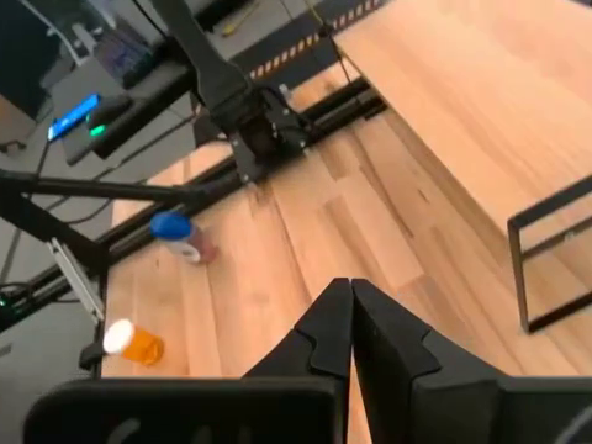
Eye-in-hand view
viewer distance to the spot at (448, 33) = 43.3 cm.
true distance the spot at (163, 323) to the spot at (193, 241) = 12.8 cm.
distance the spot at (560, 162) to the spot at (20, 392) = 237.2 cm.
